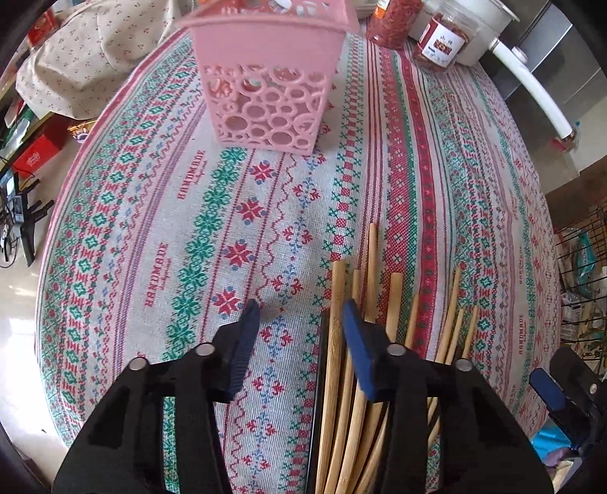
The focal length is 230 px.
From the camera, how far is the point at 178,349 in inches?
4.60

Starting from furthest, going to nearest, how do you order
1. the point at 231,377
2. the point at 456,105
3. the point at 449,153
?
the point at 456,105 → the point at 449,153 → the point at 231,377

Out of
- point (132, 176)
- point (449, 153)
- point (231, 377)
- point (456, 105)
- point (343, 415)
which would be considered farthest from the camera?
point (456, 105)

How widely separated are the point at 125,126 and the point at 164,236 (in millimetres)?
132

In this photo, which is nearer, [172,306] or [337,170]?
[172,306]

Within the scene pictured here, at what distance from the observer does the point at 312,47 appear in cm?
7.7

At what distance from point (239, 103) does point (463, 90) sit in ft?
1.14

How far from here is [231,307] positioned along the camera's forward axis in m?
0.13

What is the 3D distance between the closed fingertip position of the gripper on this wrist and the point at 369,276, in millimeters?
46

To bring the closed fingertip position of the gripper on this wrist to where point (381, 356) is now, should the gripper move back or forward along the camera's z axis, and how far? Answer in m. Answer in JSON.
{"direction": "back", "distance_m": 0.054}

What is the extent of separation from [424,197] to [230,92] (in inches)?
6.24

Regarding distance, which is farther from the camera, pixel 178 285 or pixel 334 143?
pixel 334 143

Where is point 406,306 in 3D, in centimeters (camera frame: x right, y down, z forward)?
(6.9, 3.9, 14.3)

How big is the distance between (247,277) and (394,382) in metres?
0.10

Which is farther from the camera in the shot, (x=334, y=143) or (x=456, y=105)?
(x=456, y=105)

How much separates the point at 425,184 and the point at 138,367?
0.22 metres

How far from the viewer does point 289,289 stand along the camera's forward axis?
137mm

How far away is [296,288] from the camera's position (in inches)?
5.39

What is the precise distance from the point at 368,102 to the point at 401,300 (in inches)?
7.08

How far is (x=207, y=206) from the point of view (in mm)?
143

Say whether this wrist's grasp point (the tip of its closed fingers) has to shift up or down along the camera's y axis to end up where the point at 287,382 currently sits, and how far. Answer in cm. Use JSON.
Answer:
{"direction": "down", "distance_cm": 4.3}

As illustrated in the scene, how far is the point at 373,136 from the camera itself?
0.18m

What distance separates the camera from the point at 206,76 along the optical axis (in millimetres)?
91

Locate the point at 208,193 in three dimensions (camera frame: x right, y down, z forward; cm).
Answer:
(-6.4, -3.7, 14.5)

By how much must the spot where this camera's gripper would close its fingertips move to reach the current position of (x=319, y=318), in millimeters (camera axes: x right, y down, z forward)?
(10, 7, 4)

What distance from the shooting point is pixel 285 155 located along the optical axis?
0.526 ft

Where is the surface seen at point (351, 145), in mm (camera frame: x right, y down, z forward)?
(38, -80, 169)
